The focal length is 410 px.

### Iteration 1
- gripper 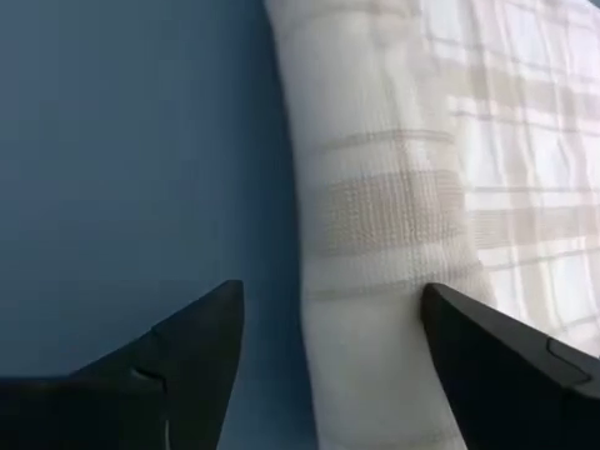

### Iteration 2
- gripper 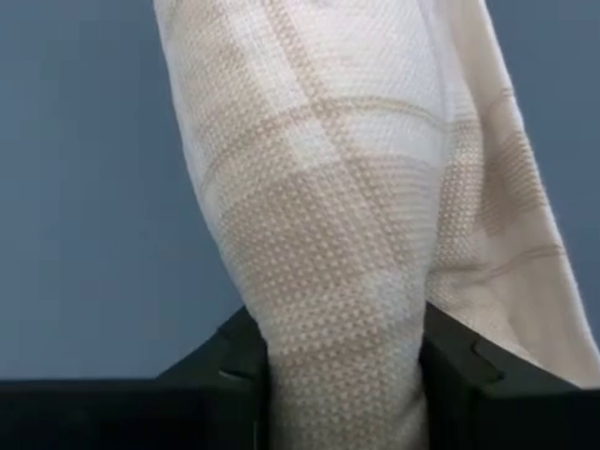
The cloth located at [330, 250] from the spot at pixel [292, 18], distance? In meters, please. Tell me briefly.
Roughly 0.037 m.
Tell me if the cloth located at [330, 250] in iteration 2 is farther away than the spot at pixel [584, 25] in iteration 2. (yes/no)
no
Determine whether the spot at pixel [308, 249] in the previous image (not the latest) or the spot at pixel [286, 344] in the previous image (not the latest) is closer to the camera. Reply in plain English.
The spot at pixel [308, 249] in the previous image (not the latest), I think.
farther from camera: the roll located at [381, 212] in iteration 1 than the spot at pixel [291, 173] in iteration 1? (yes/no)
no
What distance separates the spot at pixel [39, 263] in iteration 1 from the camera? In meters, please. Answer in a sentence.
That's 0.110 m.
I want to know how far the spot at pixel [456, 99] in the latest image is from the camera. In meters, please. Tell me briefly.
0.108 m or so.
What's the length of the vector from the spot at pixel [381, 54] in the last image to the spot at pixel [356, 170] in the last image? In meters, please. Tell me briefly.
Roughly 0.023 m in a straight line.
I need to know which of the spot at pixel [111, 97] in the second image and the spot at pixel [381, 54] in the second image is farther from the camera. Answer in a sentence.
The spot at pixel [111, 97] in the second image is the farther one.
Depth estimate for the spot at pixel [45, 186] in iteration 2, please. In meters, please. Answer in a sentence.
I'd say 0.150 m.
